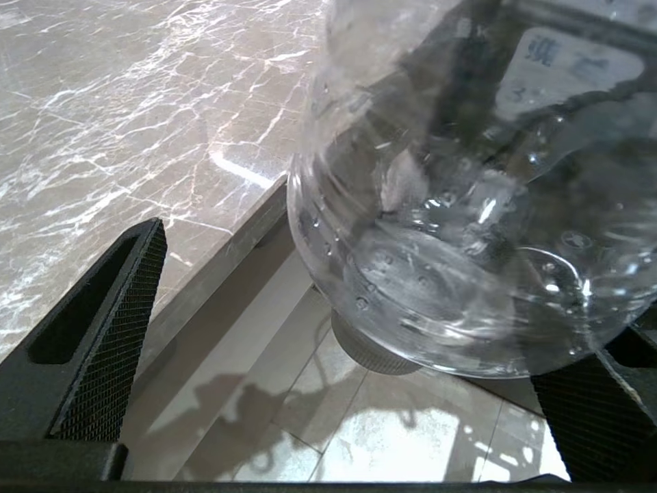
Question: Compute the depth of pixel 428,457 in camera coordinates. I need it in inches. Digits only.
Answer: 40.6

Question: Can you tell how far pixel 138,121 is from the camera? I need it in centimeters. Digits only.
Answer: 39.2

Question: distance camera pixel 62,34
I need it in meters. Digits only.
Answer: 0.497

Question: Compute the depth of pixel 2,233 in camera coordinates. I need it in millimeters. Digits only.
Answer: 286

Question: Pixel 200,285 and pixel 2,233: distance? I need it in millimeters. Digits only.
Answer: 145

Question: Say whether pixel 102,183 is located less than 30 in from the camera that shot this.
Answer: Yep

